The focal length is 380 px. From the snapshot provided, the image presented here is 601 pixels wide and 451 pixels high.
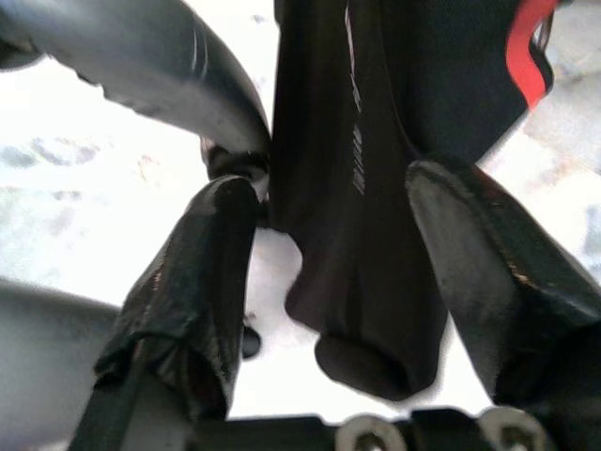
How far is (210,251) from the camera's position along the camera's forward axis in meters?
0.065

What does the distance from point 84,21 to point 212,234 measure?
9.86 inches

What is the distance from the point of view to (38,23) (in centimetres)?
23.3

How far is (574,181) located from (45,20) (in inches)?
39.23

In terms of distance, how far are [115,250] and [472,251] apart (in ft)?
2.804

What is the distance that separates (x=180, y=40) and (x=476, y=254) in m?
0.297

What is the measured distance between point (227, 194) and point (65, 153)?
963 millimetres

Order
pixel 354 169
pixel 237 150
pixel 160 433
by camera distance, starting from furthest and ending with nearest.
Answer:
pixel 237 150
pixel 354 169
pixel 160 433

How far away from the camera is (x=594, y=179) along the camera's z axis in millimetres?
853

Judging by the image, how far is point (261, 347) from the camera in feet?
2.420

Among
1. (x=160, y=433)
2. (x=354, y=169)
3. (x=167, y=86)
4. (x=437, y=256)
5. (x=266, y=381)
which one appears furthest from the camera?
(x=266, y=381)

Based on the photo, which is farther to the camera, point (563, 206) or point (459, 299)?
point (563, 206)

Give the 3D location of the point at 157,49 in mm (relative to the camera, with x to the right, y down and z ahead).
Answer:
(-106, -129, 283)

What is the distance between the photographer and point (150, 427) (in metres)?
0.060

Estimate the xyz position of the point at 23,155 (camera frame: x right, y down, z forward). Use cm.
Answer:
(-63.8, -15.3, 87.6)

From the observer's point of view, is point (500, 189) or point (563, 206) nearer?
point (500, 189)

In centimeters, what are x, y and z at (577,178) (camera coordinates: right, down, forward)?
(63.3, -9.6, 85.4)

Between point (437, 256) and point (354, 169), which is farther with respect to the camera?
point (354, 169)

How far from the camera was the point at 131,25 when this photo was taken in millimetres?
262

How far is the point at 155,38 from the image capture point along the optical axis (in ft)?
0.912

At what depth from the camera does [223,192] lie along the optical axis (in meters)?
0.084

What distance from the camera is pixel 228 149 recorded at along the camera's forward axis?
450mm

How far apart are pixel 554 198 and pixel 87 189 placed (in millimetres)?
1047
